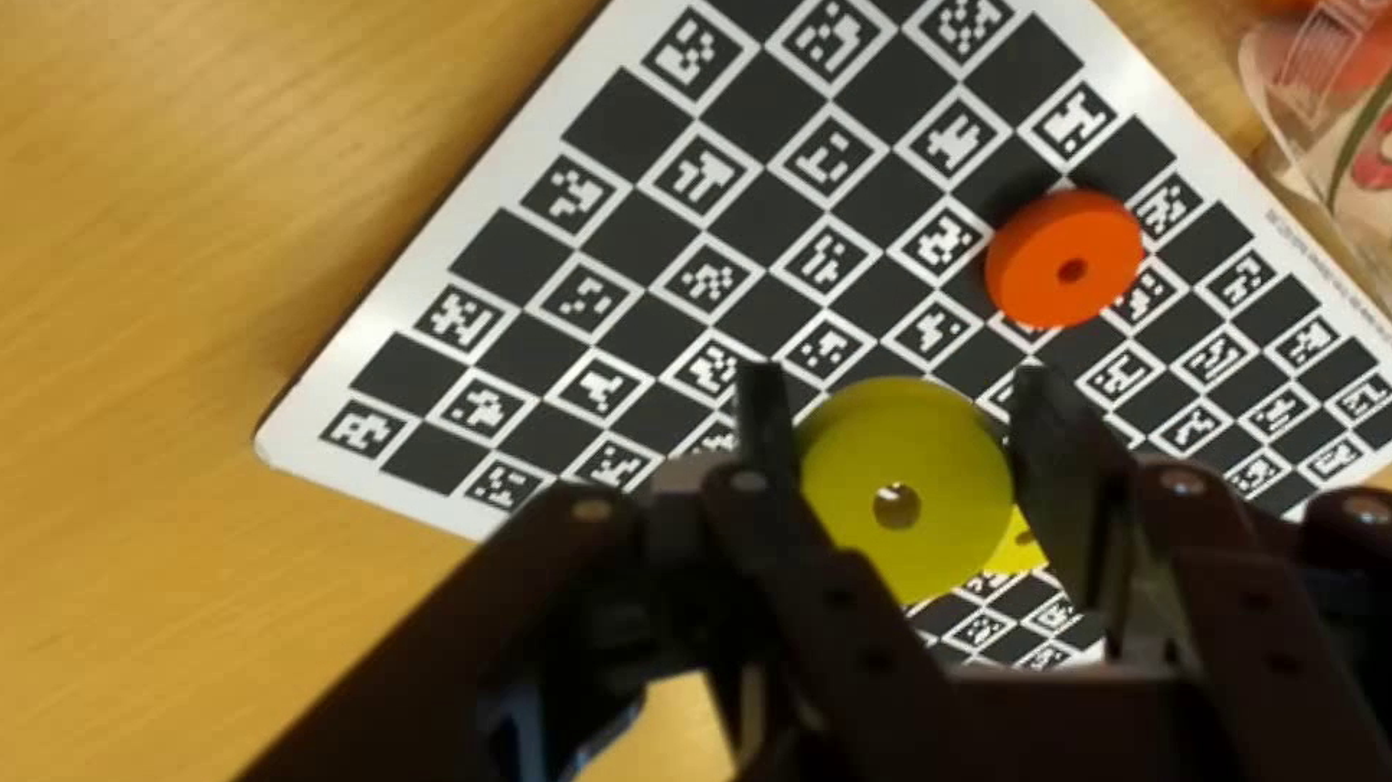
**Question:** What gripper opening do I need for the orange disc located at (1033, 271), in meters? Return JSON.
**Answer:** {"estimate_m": 0.037}

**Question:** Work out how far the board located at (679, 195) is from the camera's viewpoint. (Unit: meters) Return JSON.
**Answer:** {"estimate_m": 0.226}

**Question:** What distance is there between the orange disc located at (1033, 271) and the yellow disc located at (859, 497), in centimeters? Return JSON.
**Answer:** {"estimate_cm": 10.8}

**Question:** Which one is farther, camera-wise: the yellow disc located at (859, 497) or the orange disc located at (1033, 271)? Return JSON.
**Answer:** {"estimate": "orange disc"}

